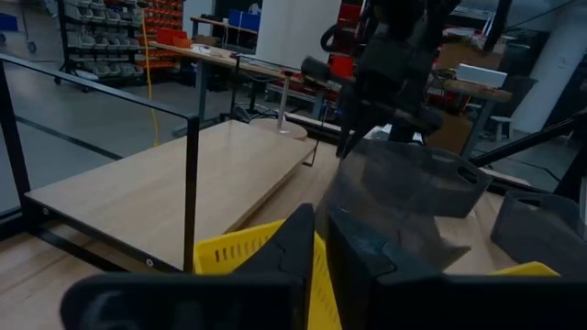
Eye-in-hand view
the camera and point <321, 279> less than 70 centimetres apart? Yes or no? Yes.
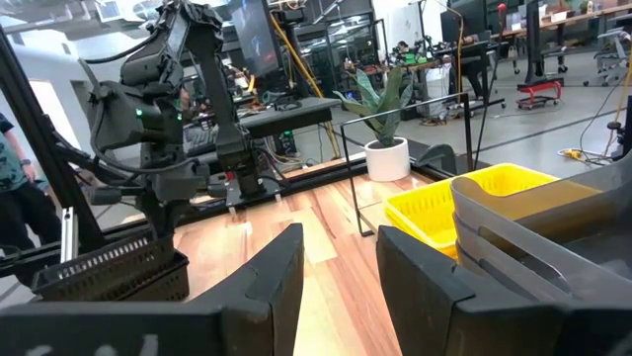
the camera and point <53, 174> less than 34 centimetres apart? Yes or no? No.
